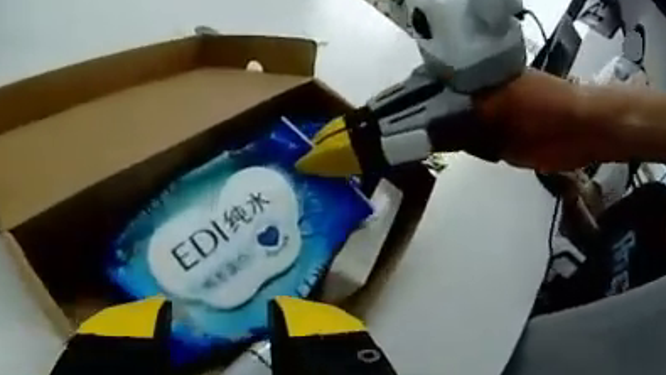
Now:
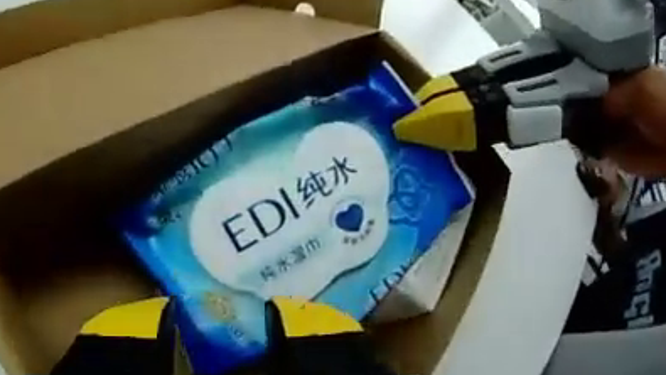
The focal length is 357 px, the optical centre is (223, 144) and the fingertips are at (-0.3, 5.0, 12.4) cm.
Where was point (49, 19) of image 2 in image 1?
[50, 89]
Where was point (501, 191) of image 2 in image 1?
[426, 193]
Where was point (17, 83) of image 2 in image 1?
[24, 141]
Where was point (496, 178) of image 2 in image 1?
[421, 182]
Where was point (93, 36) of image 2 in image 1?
[83, 101]
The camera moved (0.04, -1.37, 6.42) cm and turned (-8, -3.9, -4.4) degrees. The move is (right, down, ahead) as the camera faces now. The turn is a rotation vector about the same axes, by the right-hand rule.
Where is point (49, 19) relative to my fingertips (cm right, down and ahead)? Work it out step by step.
Same point in image 1: (50, 89)
Lens distortion: too large to triangulate
Depth ≈ 22.6 cm
Right of the camera ≈ -12.6 cm
Down from the camera ≈ -9.0 cm
Offset = (right, down, depth) - fingertips = (-12.6, -9.0, 22.6) - (-0.3, 5.0, 12.4) = (-12.3, -14.0, 10.2) cm
Between the fingers? no
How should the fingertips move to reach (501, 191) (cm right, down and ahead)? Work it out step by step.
Same point in image 1: (426, 193)
Lens distortion: too large to triangulate
Depth ≈ 18.0 cm
Right of the camera ≈ 18.2 cm
Down from the camera ≈ 3.1 cm
Offset = (right, down, depth) - fingertips = (18.2, 3.1, 18.0) - (-0.3, 5.0, 12.4) = (18.5, -1.9, 5.6) cm
Between the fingers? no
